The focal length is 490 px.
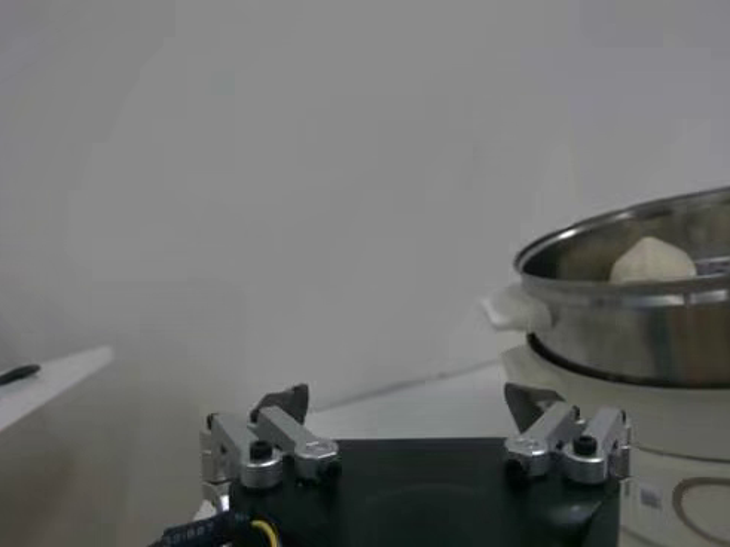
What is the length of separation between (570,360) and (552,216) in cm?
39.4

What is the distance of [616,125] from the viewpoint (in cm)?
68.9

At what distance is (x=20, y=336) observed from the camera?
2.494 ft

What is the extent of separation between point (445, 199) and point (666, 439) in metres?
0.459

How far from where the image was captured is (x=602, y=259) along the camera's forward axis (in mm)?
499

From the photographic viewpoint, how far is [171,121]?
0.695 metres

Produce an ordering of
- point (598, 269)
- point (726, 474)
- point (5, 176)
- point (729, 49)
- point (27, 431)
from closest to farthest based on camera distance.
point (726, 474)
point (598, 269)
point (729, 49)
point (5, 176)
point (27, 431)

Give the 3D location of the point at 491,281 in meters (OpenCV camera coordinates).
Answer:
(0.193, 0.012, 0.738)

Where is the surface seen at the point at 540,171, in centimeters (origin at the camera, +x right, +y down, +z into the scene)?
(25.7, -14.9, 70.5)

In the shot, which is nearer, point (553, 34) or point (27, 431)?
point (553, 34)

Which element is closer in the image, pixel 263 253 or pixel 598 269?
pixel 598 269

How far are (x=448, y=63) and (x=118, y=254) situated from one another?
0.553 meters

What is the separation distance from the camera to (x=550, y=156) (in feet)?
2.299

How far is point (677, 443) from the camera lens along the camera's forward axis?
0.319 m

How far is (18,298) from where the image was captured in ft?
2.451

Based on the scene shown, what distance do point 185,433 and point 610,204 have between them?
751 mm

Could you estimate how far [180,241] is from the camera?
0.728m

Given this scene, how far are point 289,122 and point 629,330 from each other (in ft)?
1.762

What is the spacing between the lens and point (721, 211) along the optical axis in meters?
0.481

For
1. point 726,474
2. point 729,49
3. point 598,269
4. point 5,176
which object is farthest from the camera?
point 5,176

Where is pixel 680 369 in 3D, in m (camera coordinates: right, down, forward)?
(0.200, 0.061, 0.300)

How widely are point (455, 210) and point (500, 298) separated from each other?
30.9 cm

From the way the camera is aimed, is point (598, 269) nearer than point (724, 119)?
Yes
